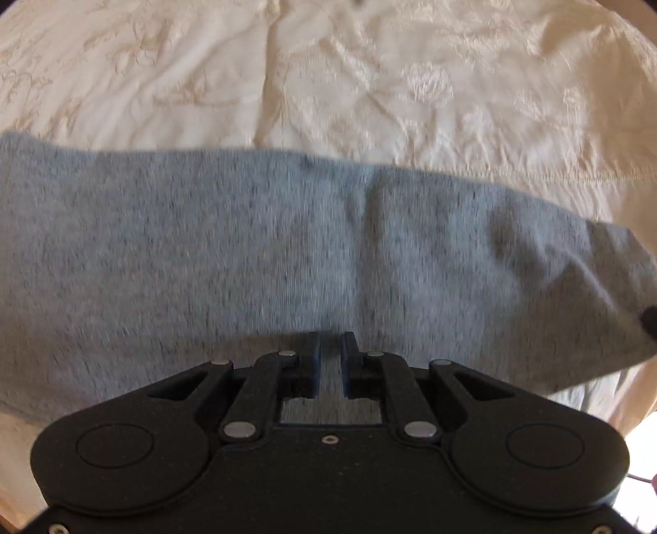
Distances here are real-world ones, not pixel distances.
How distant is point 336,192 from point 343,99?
0.085 m

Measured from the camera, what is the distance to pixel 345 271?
180mm

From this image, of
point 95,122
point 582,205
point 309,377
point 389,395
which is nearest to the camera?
point 389,395

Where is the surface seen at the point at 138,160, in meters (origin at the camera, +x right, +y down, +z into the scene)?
(-0.137, -0.076, 0.177)

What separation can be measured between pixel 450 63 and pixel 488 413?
316 millimetres

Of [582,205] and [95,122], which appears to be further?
[582,205]

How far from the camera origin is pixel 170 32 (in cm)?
20.1

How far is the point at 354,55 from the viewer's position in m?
0.223

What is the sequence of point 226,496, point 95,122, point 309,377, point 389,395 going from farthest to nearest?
point 95,122 → point 309,377 → point 389,395 → point 226,496

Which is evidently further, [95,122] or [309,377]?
[95,122]

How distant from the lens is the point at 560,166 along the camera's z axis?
23.9 cm

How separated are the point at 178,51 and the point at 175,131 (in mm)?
99

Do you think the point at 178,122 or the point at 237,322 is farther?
the point at 178,122

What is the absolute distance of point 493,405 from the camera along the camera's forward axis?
63 millimetres

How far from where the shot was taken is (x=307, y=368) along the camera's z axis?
100mm

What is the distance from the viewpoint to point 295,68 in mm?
211

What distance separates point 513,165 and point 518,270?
0.331 feet

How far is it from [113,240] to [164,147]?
76 millimetres

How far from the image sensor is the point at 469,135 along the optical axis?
0.228m

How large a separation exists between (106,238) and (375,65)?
9.90 inches

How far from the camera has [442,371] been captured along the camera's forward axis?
0.286 ft

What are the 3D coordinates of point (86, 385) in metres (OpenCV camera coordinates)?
(-0.166, 0.080, 0.146)

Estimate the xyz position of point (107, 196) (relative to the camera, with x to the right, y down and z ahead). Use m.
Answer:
(-0.154, -0.049, 0.165)
